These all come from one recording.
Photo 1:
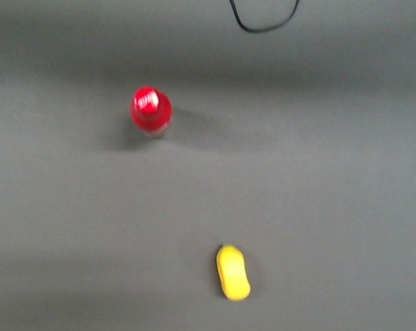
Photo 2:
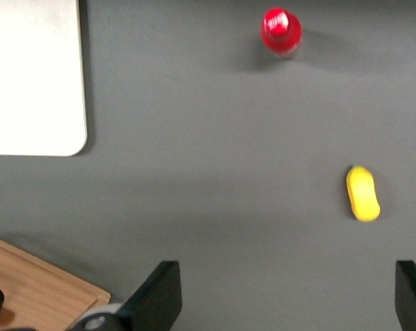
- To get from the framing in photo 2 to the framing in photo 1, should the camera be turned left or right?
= right
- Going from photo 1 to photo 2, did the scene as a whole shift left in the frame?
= no
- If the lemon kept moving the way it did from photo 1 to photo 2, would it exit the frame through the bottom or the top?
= the top
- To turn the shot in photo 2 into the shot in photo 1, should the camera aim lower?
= no
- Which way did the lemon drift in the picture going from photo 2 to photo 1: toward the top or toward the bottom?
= toward the bottom
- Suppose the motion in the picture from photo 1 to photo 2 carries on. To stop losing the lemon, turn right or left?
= right
